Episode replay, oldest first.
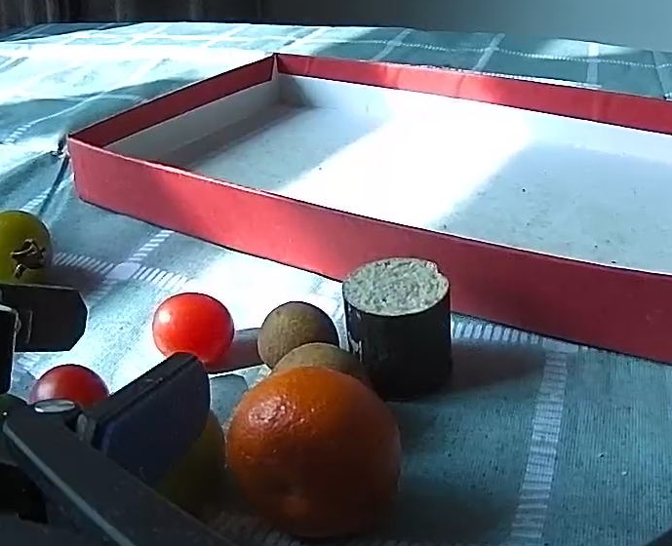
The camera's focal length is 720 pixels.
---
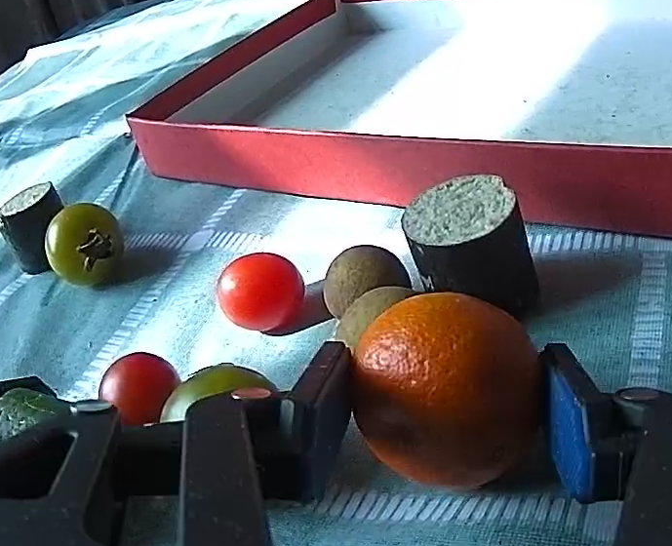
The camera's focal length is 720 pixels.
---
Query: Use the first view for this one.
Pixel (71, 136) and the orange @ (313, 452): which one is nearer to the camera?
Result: The orange @ (313, 452).
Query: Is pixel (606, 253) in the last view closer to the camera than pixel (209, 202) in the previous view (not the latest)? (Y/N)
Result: Y.
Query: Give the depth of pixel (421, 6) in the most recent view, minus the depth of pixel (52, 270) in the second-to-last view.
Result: 10.7 cm.
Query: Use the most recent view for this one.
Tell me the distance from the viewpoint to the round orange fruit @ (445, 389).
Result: Around 12.3 cm.
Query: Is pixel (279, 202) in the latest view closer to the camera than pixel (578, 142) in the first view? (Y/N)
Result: Y.
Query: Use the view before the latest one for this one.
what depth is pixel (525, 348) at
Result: Around 24.6 cm.
